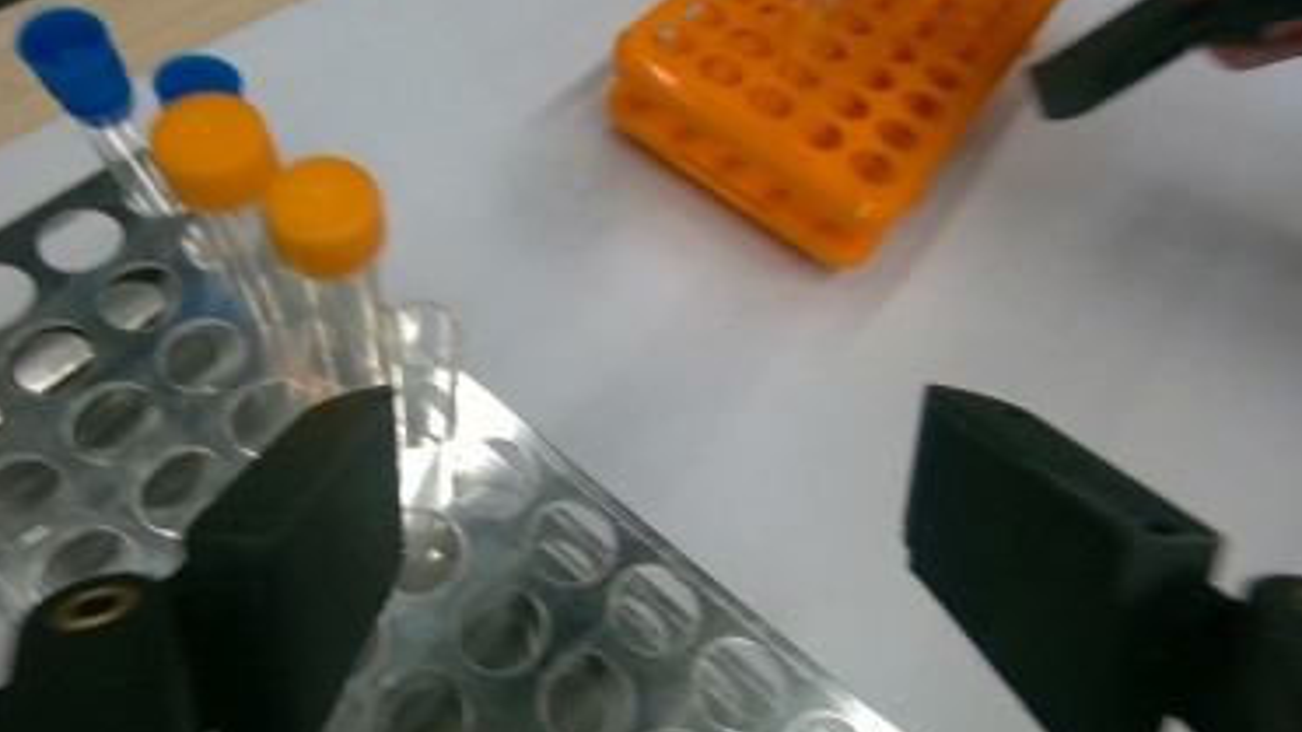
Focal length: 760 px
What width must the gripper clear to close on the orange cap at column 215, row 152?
1.9 cm
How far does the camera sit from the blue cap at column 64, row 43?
14.8 cm
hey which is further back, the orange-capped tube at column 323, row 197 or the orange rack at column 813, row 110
the orange rack
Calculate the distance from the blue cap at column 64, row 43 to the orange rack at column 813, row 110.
23.3 cm
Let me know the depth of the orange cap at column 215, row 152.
13.7 cm
